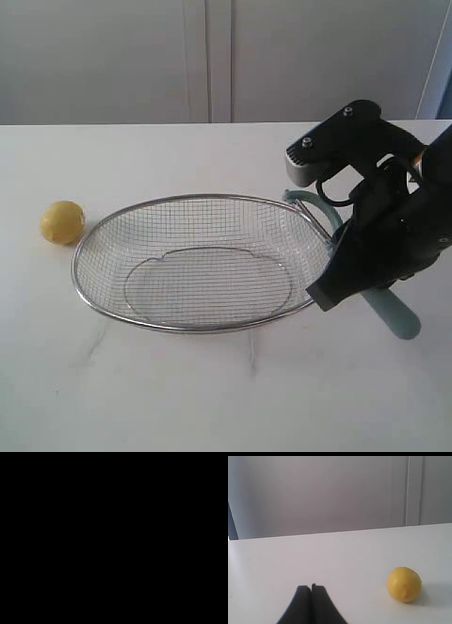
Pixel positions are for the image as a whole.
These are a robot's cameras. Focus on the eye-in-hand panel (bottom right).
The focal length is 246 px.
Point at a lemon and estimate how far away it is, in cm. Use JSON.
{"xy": [404, 584], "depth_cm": 39.9}
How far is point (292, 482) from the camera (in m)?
0.963
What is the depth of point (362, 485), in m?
0.946
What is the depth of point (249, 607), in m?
0.466
